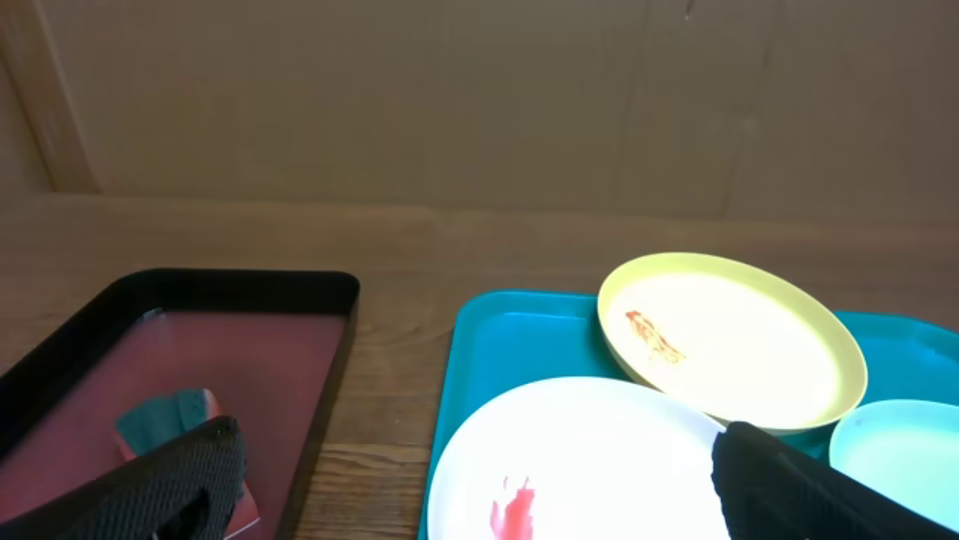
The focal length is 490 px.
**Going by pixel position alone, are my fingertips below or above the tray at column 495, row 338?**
Below

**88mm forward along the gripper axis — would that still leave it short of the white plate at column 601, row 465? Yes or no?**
Yes

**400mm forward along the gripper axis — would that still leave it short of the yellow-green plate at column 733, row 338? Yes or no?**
No

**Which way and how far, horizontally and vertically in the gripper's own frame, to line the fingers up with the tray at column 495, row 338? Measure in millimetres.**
right: 11, down: 147

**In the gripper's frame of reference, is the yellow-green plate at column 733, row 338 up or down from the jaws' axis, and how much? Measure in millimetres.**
down: 145

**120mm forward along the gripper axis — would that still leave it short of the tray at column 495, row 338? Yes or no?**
Yes

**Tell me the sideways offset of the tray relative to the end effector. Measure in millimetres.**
right: 11

